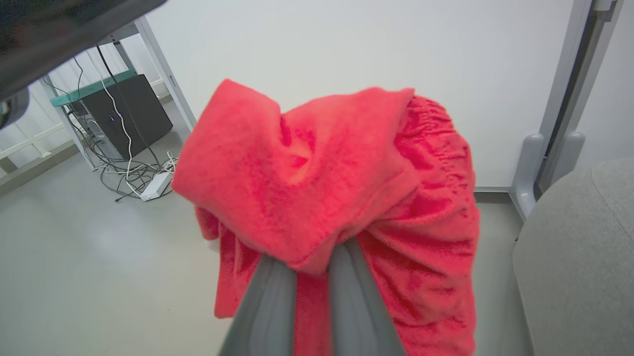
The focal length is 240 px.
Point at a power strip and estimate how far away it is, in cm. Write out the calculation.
Location: (161, 179)
Edges: (146, 200), (168, 172)
Apparent size = √((168 - 146)² + (200 - 172)²) = 36 px
Actual size ≈ 18.6 cm
Distance from the camera = focal length × actual size / apparent size = 240 × 18.6 / 36 = 124.0 cm
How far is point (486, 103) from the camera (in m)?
0.534
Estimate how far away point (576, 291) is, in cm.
25.6
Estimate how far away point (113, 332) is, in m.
0.628
